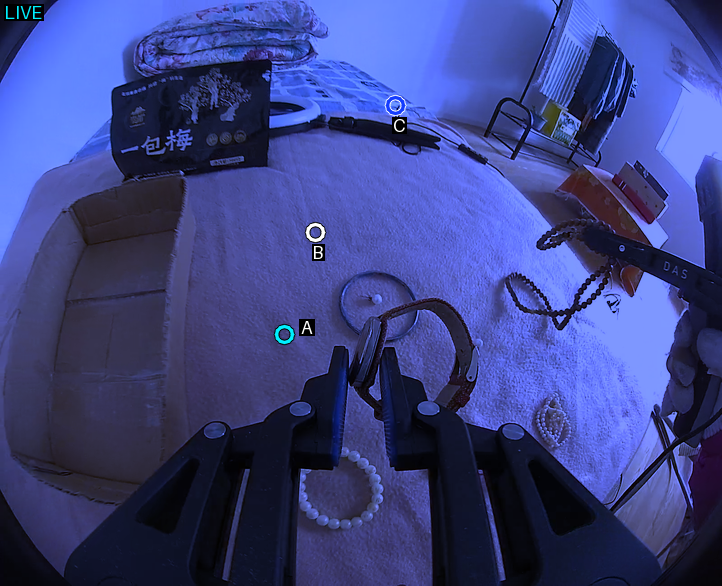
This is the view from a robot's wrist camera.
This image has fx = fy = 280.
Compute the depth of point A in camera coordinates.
roughly 210 mm
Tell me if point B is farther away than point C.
no
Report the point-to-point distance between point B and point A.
roughly 120 mm
